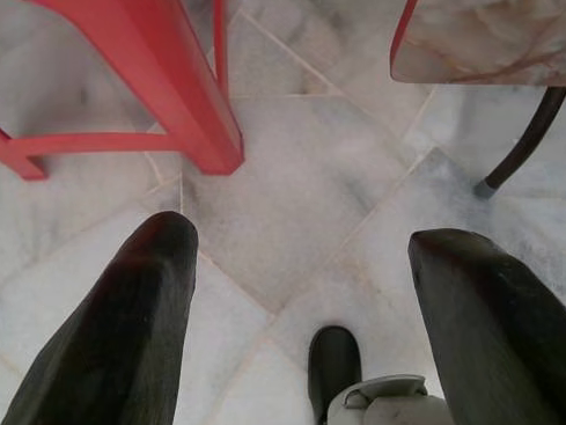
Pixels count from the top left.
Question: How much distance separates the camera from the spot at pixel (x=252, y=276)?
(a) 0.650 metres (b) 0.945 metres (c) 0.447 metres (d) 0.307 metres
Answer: a

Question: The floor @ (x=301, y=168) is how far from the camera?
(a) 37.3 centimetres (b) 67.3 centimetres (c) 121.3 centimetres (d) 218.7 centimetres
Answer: b

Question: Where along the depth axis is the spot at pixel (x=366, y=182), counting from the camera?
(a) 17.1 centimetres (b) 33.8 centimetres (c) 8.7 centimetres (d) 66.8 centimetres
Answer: d

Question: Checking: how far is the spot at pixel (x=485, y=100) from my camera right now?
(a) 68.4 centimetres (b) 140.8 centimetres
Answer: a

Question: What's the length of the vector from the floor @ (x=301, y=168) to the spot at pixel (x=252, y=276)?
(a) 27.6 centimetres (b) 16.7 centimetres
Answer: b

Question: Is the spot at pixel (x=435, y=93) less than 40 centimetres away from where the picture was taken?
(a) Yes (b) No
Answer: b

